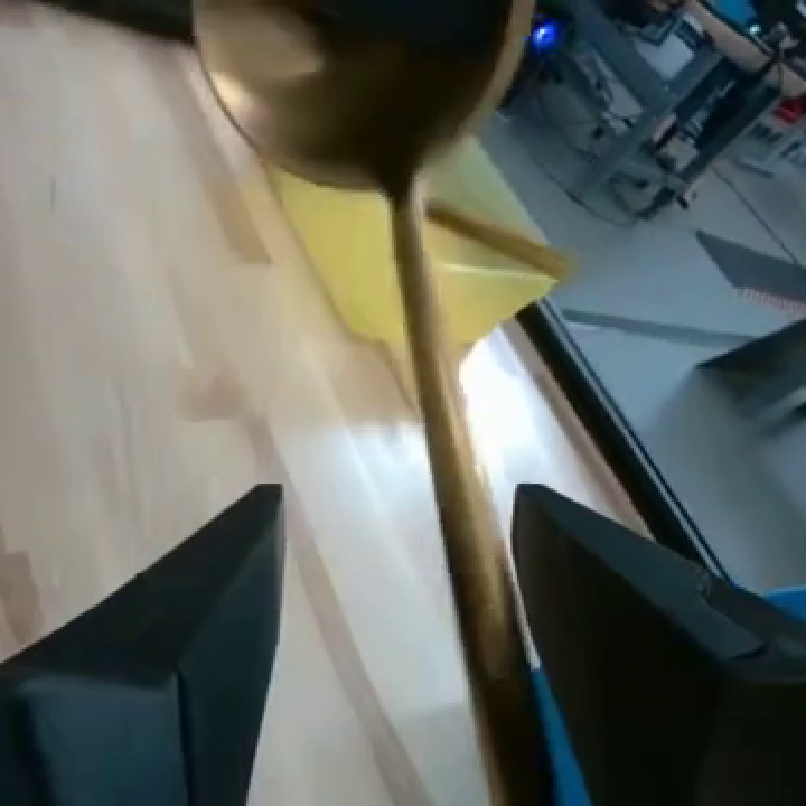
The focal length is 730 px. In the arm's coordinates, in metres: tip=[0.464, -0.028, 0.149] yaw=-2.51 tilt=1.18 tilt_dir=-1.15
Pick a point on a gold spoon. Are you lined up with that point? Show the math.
Gold spoon: at (359, 81)
Spot straight below the gripper: (132, 794)
Error right in the image ≈ -0.030 m, ignoring height (the point only appears right of the landing spot because of the viewpoint)
Error up in the image ≈ 0.048 m
Image right, in the arm's axes = (cos(yaw), sin(yaw)) = (cos(-2.51), sin(-2.51)) = (-0.807, -0.590)
Image up, in the arm's axes = (-sin(yaw), cos(yaw)) = (0.590, -0.807)
Move = error right × image right + error up × image up = -0.030 × (-0.807, -0.590) + 0.048 × (0.590, -0.807) = (0.053, -0.021) m
Goal = tip + move = (0.464, -0.028) + (0.053, -0.021) = (0.517, -0.049) m
Distance to move = √(0.053² + (-0.021)²) = 0.057 m
Lined up (within 0.02 m)? 0.057 ≥ 0.02, so no
